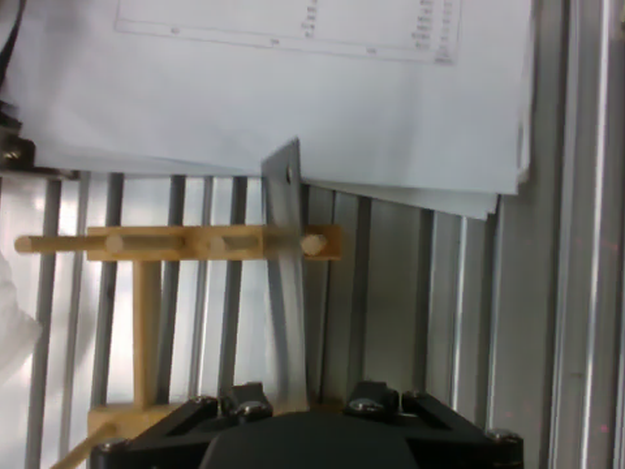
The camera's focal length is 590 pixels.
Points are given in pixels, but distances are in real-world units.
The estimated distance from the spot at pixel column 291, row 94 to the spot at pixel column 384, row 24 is 2.9 inches.
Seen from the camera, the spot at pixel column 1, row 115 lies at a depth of 14.9 inches.
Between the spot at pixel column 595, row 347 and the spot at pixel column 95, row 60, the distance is 14.0 inches.
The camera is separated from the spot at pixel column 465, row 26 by 14.2 inches.
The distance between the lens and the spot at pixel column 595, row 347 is 14.1 inches.
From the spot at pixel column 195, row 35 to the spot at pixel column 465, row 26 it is 6.6 inches.
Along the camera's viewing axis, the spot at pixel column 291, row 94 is 14.3 inches out.
